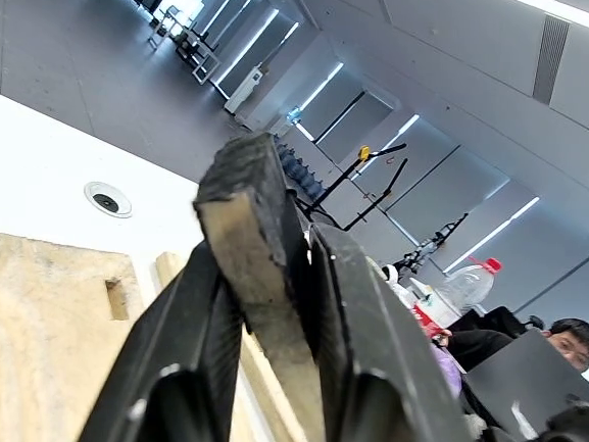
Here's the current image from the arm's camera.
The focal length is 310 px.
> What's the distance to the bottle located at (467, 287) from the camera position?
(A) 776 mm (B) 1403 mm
A
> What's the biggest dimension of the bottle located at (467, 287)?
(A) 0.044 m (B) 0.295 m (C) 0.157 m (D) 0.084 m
C
